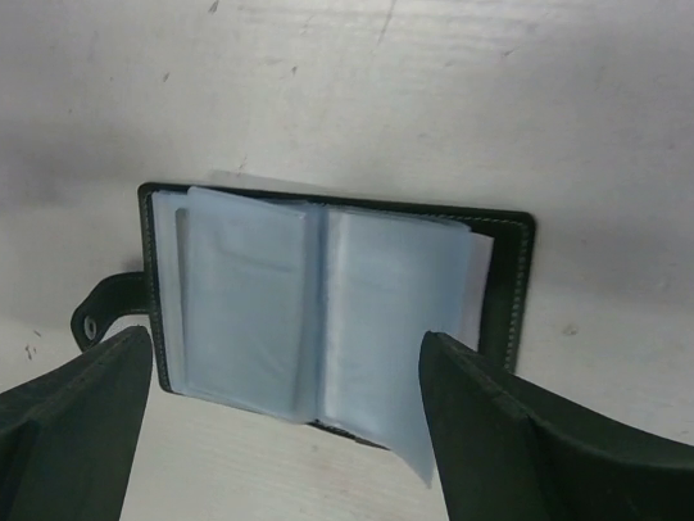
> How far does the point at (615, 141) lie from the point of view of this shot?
In this image, the depth of the point at (615, 141) is roughly 18.2 centimeters.
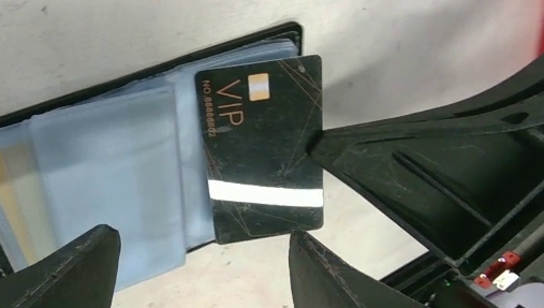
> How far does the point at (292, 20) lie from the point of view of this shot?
In this image, the depth of the point at (292, 20) is roughly 21.6 centimeters.
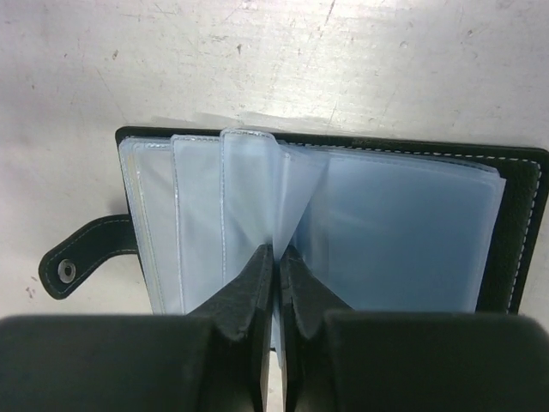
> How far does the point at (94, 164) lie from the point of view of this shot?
In this image, the depth of the point at (94, 164) is roughly 17.5 centimeters.
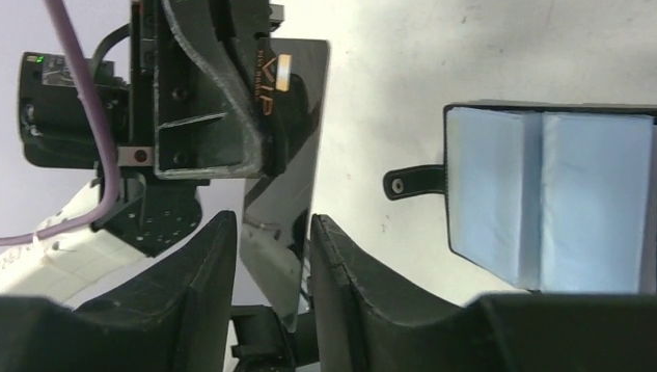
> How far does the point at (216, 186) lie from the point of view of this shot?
In this image, the depth of the point at (216, 186) is roughly 78.4 centimeters.
